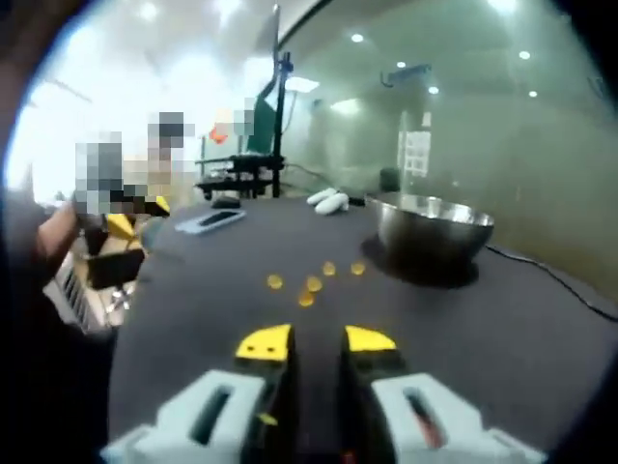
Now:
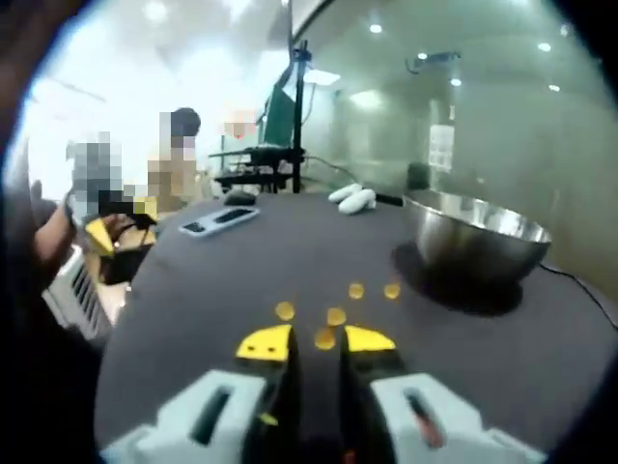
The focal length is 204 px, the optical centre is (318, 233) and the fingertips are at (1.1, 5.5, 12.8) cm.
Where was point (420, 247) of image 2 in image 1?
[381, 237]
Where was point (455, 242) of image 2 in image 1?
[411, 230]
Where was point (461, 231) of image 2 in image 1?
[415, 221]
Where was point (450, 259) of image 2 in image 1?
[409, 245]
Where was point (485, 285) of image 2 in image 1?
[443, 267]
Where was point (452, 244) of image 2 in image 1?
[409, 232]
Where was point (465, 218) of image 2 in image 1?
[420, 212]
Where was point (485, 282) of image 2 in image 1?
[443, 264]
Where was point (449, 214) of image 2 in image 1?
[404, 208]
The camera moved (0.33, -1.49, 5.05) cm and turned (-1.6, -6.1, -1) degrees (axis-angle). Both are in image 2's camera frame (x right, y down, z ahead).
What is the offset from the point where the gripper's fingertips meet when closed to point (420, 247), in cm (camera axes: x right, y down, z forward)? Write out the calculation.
Same point in image 1: (381, 237)
Lens distortion: too large to triangulate
Estimated depth ≈ 19.8 cm
Right of the camera ≈ 10.9 cm
Down from the camera ≈ 1.5 cm
From the fingertips = (right, down, depth) − fingertips = (10.9, 1.5, 19.8) − (1.1, 5.5, 12.8) = (9.8, -4.0, 7.0) cm
If I closed now, would that point be between the fingertips? no
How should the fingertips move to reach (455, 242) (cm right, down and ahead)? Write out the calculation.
Same point in image 1: (411, 230)
Lens distortion: too large to triangulate
Estimated depth ≈ 14.4 cm
Right of the camera ≈ 11.6 cm
Down from the camera ≈ 0.7 cm
From the fingertips = (right, down, depth) − fingertips = (11.6, 0.7, 14.4) − (1.1, 5.5, 12.8) = (10.5, -4.8, 1.6) cm
If I closed now, would that point be between the fingertips? no
